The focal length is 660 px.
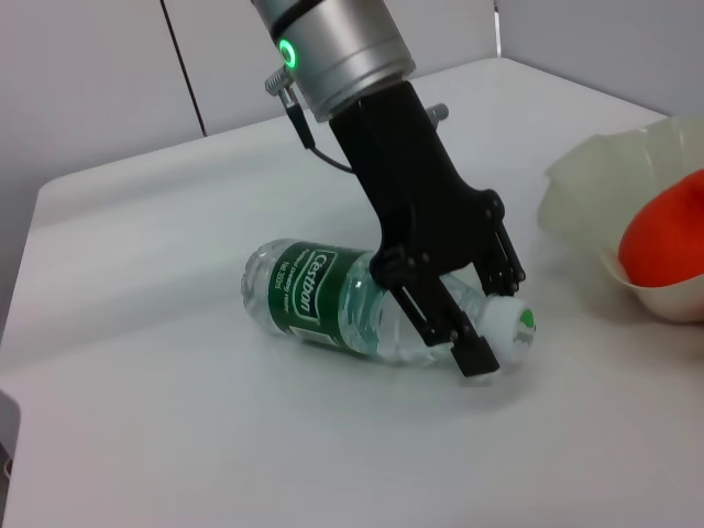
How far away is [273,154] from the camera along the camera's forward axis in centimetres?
73.3

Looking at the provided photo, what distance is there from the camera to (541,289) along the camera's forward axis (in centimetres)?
43.1

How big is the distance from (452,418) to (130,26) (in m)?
0.615

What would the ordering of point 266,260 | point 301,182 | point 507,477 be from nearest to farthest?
point 507,477 → point 266,260 → point 301,182

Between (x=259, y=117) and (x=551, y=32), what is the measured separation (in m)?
0.366

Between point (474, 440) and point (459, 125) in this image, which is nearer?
point (474, 440)

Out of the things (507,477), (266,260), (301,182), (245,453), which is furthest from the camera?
(301,182)

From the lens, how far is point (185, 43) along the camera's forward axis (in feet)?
2.556

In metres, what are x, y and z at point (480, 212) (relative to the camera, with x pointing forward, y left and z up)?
(0.322, -0.058, 0.026)

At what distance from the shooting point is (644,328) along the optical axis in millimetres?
382

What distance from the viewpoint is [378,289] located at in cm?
36.2

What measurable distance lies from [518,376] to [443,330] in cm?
7.0

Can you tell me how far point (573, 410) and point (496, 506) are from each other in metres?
0.071

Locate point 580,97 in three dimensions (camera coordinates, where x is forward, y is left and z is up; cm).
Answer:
(71.9, -23.6, 18.0)

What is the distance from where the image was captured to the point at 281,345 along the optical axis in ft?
1.401

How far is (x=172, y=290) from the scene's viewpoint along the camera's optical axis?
20.21 inches

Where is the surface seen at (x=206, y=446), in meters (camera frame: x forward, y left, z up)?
(0.361, 0.082, -0.097)

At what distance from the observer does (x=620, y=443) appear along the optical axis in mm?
315

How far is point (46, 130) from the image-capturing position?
77.7 cm

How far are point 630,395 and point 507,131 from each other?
390mm

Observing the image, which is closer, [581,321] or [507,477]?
[507,477]

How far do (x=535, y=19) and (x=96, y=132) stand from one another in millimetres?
538

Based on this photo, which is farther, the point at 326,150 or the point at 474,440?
the point at 326,150
